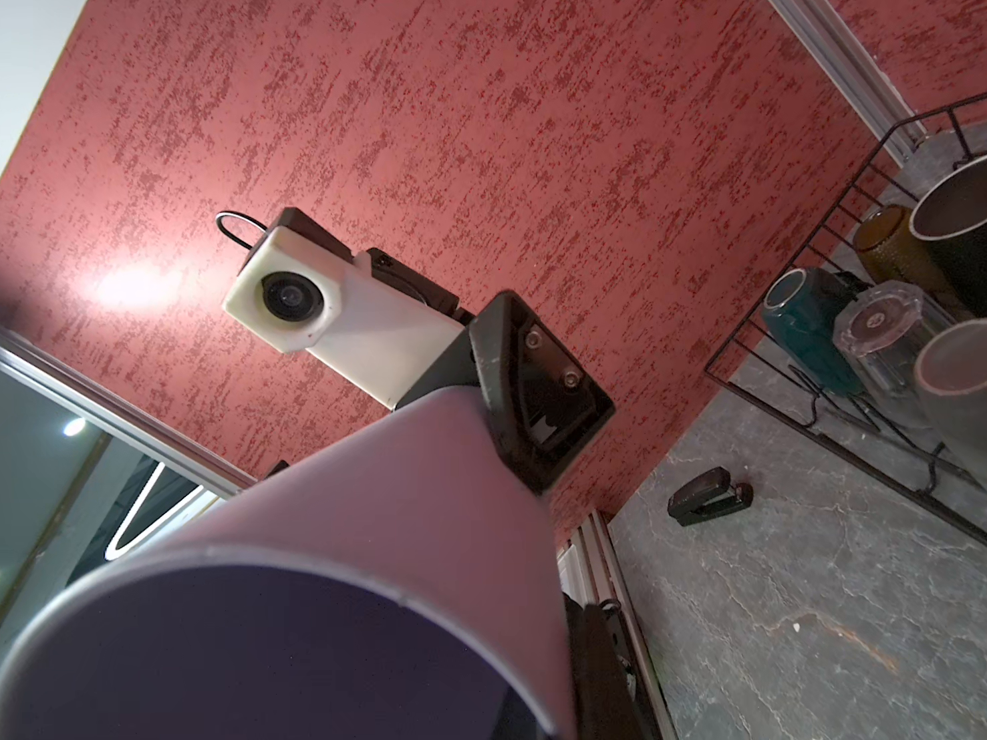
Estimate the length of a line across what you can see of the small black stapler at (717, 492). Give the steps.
Physical span ≈ 10.2 cm
Endpoints: (667, 508), (748, 483)
Apparent span = √((748 - 667)² + (508 - 483)²) = 85 px
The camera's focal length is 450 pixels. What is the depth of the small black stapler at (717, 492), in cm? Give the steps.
Distance = focal length × physical span / apparent span = 450 × 10.2 / 85 = 54.0 cm
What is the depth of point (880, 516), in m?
0.388
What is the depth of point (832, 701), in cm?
33.9
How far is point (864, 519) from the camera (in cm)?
39.8
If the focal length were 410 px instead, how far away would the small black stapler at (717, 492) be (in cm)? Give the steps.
Distance = focal length × physical span / apparent span = 410 × 10.2 / 85 = 49.2 cm
